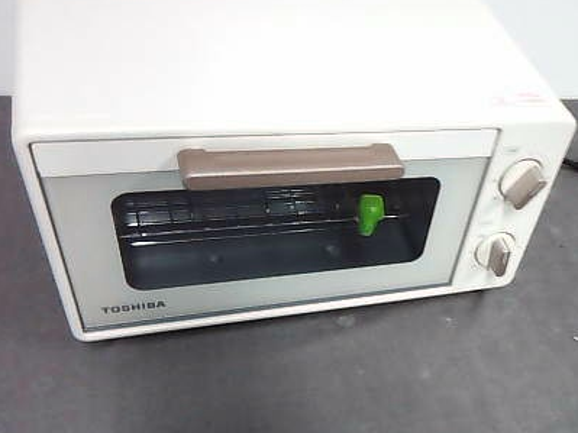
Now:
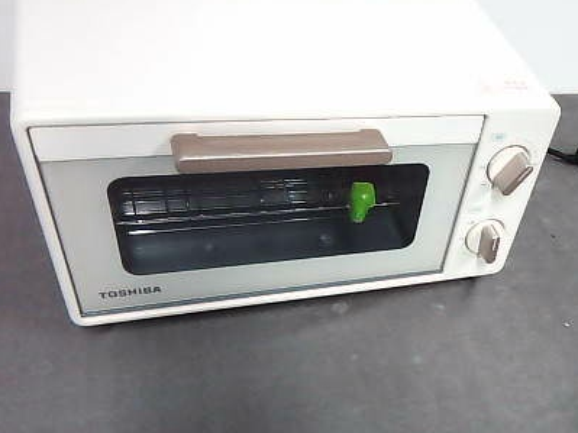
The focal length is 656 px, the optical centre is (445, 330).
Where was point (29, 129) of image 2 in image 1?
[31, 145]
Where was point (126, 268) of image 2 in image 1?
[130, 283]
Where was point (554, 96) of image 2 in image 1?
[565, 104]
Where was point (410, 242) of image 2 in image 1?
[419, 255]
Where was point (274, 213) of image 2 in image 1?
[281, 225]
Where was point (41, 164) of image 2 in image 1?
[43, 179]
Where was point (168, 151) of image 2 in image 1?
[175, 166]
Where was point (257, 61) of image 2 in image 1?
[265, 72]
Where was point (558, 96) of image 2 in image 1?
[568, 102]
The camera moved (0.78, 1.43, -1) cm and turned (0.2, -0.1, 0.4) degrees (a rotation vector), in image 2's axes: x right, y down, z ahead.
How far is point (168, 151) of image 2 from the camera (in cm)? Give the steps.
Same point in image 1: (175, 166)
Lens distortion: small
With the camera's turn undone = (175, 166) rotated by (-0.2, 0.1, -0.4) degrees = (175, 170)
Disparity in y = 170 - 151 = 19 px
Pixels from centre = 170 - 330 = -160 px
Depth = (focal length * move down - pixels from centre * move ahead) / disparity = (656 * 1.43 - (-160) * (-1)) / 19 = (938.08 - 160) / 19 = 778.08 / 19 = 41.0 cm
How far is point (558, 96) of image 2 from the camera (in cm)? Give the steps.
Same point in image 1: (568, 102)
Lens distortion: small
With the camera's turn undone = (568, 102) rotated by (-0.2, 0.1, -0.4) degrees = (567, 104)
Disparity in x = 567 - 558 = 9 px, too small to triangulate
Depth ~ 94.4 cm
